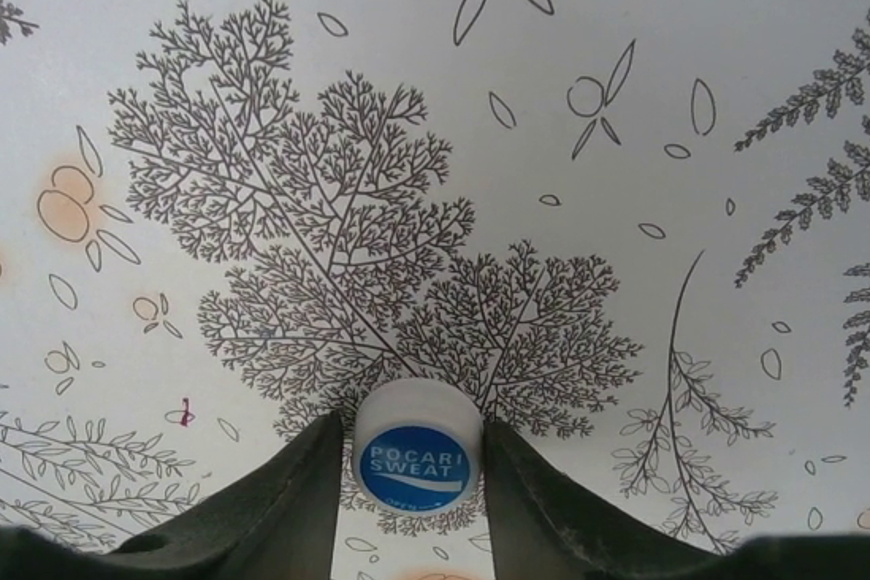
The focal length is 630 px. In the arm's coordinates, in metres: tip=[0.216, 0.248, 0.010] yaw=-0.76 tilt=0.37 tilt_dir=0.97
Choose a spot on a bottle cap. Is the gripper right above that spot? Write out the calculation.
Bottle cap: at (417, 449)
Spot straight below the gripper: (411, 431)
Error right in the picture ≈ 0.003 m
Error up in the picture ≈ 0.006 m (measured in the arm's xy plane; from this camera angle, the point appears below the landing spot)
Picture right, in the arm's axes = (cos(yaw), sin(yaw)) = (cos(-0.76), sin(-0.76)) = (0.725, -0.689)
Picture up, in the arm's axes = (-sin(yaw), cos(yaw)) = (0.689, 0.725)
Move = error right * picture right + error up * picture up = 0.003 * (0.725, -0.689) + 0.006 * (0.689, 0.725) = (0.006, 0.002) m
New position = tip + move = (0.216, 0.248) + (0.006, 0.002) = (0.222, 0.250) m
Distance to move = sqrt(0.006^2 + 0.002^2) = 0.006 m
Lined up (within 0.02 m)? 0.006 < 0.02, so yes
